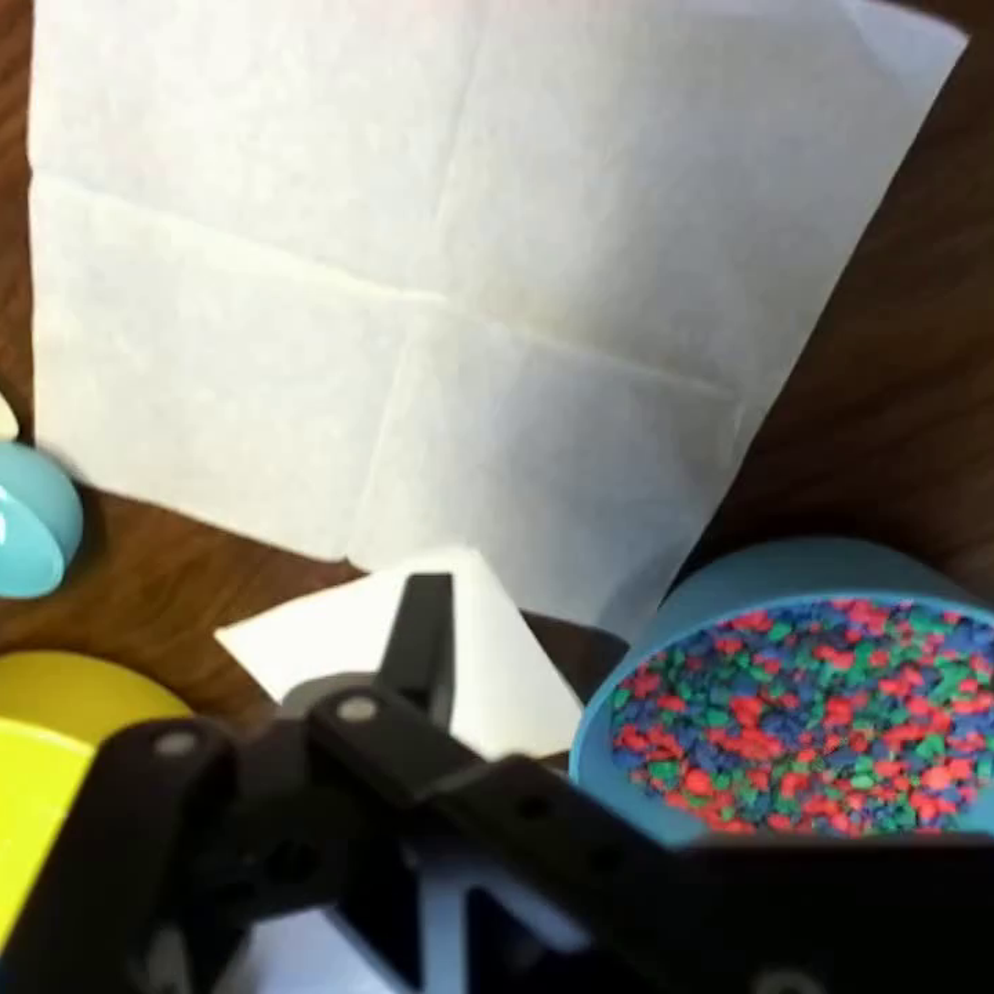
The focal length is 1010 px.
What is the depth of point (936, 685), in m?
0.351
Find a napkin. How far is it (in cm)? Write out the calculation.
Location: (457, 278)
Edge pixels: (33, 317), (817, 317)
Apparent span = 817 - 33 = 784 px
Physical span ≈ 25.3 cm
Distance = focal length · physical span / apparent span = 1010 · 25.3 / 784 = 32.6 cm
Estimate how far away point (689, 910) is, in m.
0.076
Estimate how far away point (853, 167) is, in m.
0.286
